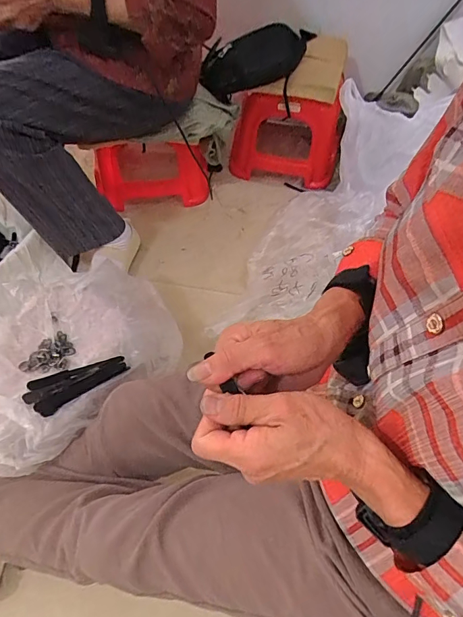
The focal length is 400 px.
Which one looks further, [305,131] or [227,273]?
[305,131]

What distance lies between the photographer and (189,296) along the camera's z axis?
3.294 ft

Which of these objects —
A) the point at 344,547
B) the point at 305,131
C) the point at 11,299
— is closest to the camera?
the point at 344,547

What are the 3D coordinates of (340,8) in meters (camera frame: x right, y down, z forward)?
(0.341, -0.939, 1.266)

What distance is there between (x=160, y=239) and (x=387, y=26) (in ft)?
3.467

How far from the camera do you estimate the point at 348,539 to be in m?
0.388

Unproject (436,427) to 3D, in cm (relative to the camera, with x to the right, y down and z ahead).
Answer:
(11.8, 6.9, 23.4)

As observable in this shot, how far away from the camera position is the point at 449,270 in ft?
0.803

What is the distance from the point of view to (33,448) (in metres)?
0.549

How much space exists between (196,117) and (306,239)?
0.400m

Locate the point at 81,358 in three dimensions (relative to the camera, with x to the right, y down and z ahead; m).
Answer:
(-0.249, 0.083, 0.670)

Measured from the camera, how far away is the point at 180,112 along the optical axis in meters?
1.012

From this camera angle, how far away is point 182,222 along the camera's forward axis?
1.159m

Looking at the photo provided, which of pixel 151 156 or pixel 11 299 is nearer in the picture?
pixel 11 299

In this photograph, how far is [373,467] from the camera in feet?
0.843

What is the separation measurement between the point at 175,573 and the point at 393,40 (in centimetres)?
162.9

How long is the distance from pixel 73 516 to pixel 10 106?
0.656 m

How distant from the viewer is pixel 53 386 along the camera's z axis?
24.46 inches

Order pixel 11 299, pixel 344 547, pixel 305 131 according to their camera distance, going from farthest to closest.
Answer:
1. pixel 305 131
2. pixel 11 299
3. pixel 344 547

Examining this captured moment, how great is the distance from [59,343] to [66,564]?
0.333 meters

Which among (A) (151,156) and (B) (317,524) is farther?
(A) (151,156)

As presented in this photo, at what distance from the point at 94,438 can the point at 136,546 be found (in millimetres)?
177

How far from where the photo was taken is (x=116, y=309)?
28.35 inches
